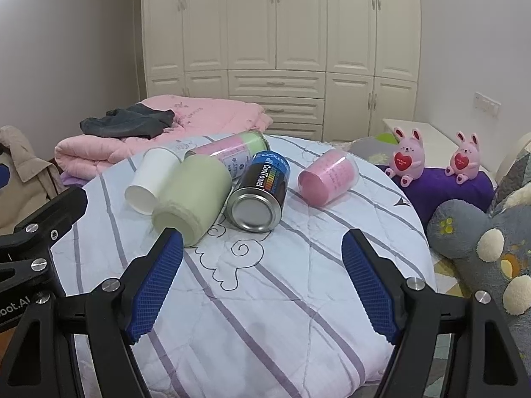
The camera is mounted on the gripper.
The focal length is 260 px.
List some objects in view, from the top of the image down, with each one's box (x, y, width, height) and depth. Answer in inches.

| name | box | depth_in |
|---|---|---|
| pink quilt | [55, 95, 217, 85] | 40.6 |
| dark gray clothing | [80, 103, 94, 35] | 43.6 |
| pink rabbit toy | [385, 127, 40, 60] | 25.9 |
| pink rabbit toy | [445, 132, 35, 53] | 25.5 |
| white paper cup | [124, 148, 56, 67] | 13.8 |
| pink plastic cup | [298, 149, 62, 58] | 13.5 |
| black metal can | [226, 151, 64, 81] | 11.3 |
| light green cylinder | [152, 155, 80, 91] | 10.6 |
| purple cushion | [401, 168, 93, 61] | 26.1 |

